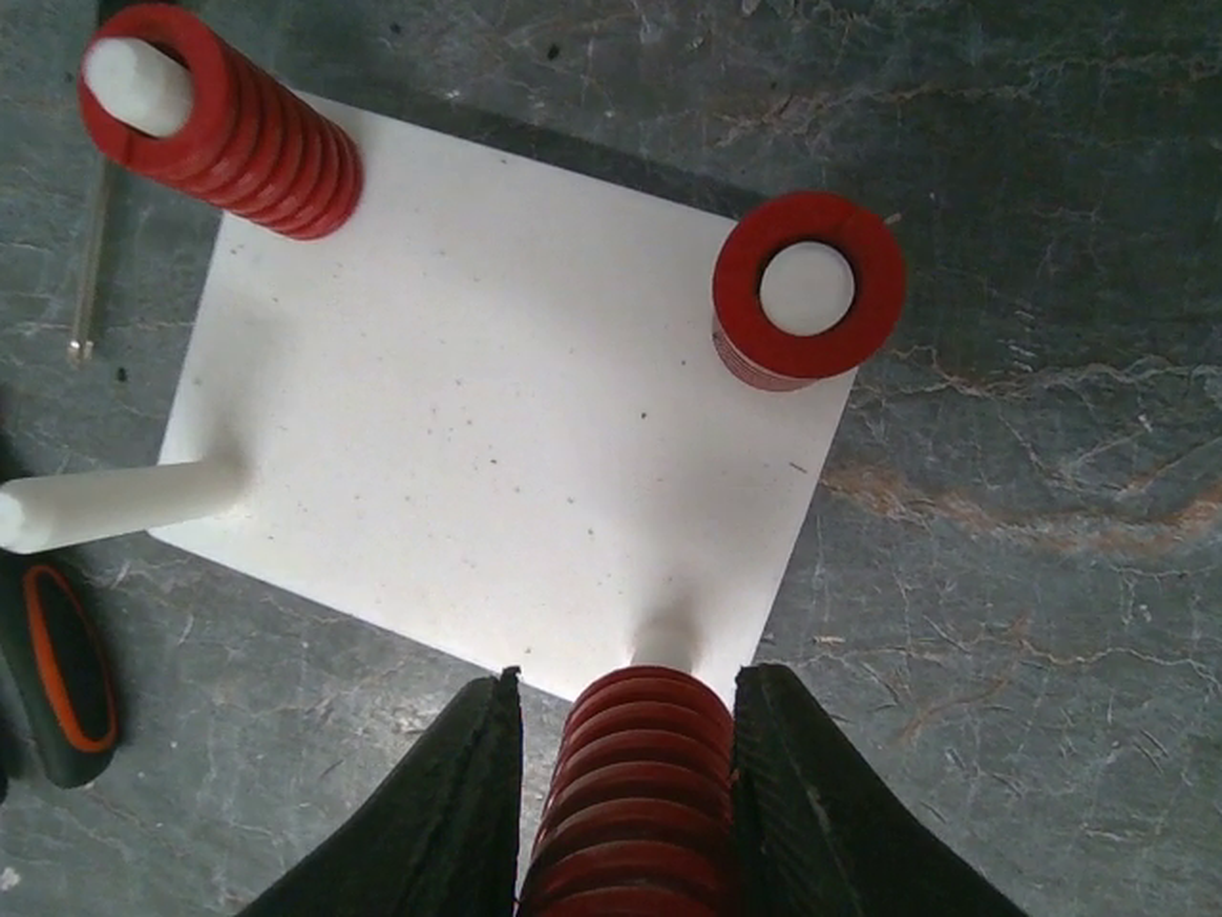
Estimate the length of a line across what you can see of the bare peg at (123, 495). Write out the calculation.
Real span ≈ 1.3 cm
Endpoints: (119, 470), (129, 532)
Apparent span = √((129 - 119)² + (532 - 470)²) = 63 px
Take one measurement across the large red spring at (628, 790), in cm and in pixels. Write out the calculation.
Real span ≈ 2.5 cm
Endpoints: (548, 790), (730, 790)
Apparent span = 730 - 548 = 182 px
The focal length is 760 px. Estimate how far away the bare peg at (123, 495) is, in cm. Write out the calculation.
Depth = focal length · real span / apparent span = 760 · 1.3 / 63 = 15.7 cm
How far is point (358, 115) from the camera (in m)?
0.180
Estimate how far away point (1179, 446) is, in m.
0.174
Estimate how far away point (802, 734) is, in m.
0.076
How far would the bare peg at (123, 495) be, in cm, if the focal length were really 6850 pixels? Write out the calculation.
Depth = focal length · real span / apparent span = 6850 · 1.3 / 63 = 141.3 cm
